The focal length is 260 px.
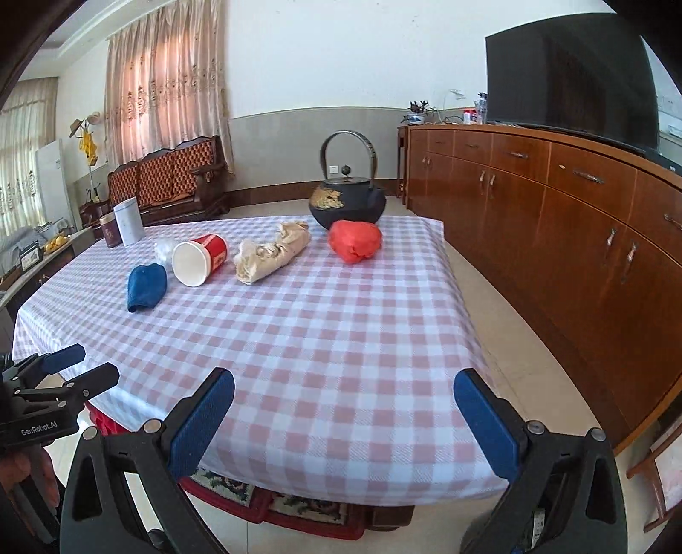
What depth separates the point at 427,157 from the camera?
162.7 centimetres

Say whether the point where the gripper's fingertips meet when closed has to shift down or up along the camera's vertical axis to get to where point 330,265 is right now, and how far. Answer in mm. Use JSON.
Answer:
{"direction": "up", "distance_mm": 76}

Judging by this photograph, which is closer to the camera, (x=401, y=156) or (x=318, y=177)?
(x=401, y=156)

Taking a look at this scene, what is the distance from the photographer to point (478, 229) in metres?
1.195

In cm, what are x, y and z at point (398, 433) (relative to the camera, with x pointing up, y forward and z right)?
(-9.6, 15.9, 3.7)

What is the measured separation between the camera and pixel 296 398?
189 mm

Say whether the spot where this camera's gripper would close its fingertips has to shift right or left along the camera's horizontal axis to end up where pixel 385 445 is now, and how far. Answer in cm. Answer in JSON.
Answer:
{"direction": "right", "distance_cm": 2.7}

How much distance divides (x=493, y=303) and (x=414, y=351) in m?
0.998

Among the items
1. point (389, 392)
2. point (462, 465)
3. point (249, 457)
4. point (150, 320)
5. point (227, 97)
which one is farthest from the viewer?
point (227, 97)

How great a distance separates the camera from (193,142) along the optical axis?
1.996 m

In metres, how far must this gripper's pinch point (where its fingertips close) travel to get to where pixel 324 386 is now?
0.080

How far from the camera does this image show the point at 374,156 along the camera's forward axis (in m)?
0.392

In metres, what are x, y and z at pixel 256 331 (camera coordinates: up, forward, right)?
(-0.038, 0.257, -0.090)

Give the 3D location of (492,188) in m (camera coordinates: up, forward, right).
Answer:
(0.490, 1.010, 0.692)

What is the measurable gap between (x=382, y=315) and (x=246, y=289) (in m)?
0.181

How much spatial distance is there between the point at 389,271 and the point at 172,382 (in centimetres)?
29.2

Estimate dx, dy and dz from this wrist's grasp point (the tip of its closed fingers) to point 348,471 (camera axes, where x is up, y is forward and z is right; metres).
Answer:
(-0.080, 0.014, 0.002)

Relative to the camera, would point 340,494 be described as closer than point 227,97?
Yes

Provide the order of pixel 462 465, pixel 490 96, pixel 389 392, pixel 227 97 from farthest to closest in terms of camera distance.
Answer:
pixel 227 97 > pixel 490 96 > pixel 389 392 > pixel 462 465

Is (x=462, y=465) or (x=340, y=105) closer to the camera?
(x=462, y=465)

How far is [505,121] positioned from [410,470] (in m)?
1.664

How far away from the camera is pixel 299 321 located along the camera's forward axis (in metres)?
0.268

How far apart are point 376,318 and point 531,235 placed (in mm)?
916

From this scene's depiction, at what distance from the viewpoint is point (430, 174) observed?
1.653m

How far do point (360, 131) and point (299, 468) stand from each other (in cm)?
272.6

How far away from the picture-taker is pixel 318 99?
6.656 ft

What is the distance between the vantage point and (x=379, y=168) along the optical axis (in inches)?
97.84
